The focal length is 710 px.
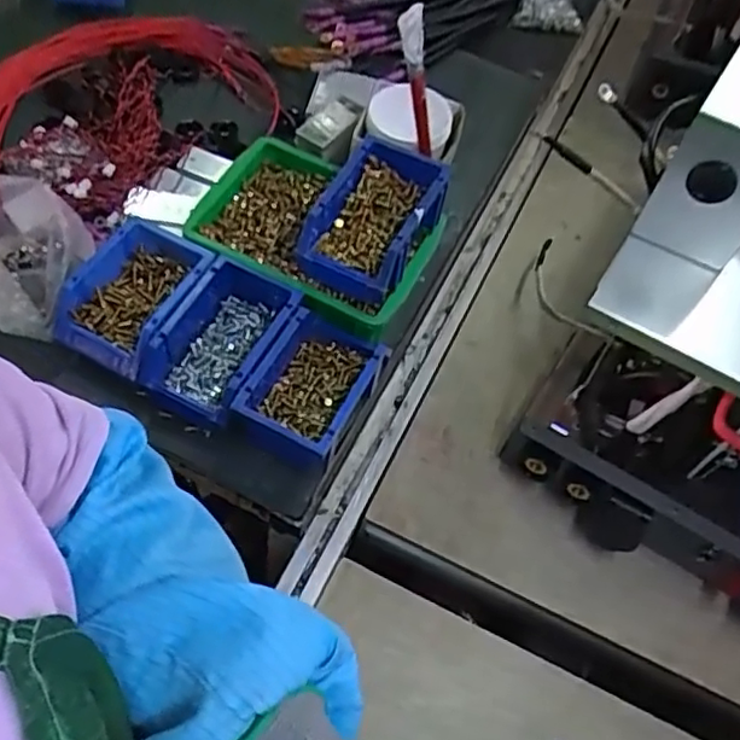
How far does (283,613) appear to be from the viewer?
295mm

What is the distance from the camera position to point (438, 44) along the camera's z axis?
1.172 meters

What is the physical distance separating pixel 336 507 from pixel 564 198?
1.665 ft

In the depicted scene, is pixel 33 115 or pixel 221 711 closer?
pixel 221 711

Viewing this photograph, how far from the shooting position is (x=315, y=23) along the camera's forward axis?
111.3 cm

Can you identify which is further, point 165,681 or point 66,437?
point 66,437

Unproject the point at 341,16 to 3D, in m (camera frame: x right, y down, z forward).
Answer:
(-0.045, -0.526, 1.103)

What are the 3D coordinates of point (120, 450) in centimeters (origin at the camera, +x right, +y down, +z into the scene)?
(-12.5, 4.1, 34.9)

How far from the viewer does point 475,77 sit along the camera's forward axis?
1.139 metres

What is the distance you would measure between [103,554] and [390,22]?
94.4cm

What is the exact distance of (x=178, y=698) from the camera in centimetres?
28.8

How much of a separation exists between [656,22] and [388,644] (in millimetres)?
1042

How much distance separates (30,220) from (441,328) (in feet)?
1.556

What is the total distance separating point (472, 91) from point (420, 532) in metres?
0.717

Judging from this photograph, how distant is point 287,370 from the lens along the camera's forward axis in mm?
735

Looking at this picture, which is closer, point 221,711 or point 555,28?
point 221,711

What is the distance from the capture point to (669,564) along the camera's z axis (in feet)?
2.378

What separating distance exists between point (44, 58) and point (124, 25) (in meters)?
0.116

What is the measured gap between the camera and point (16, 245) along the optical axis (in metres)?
0.779

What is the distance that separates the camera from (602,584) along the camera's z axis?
0.701 m

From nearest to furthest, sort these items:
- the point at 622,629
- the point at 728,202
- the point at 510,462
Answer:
the point at 728,202 → the point at 622,629 → the point at 510,462

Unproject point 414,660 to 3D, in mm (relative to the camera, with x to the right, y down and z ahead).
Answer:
(41, 267, 644)

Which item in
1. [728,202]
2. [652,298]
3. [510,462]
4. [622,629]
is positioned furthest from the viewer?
[510,462]
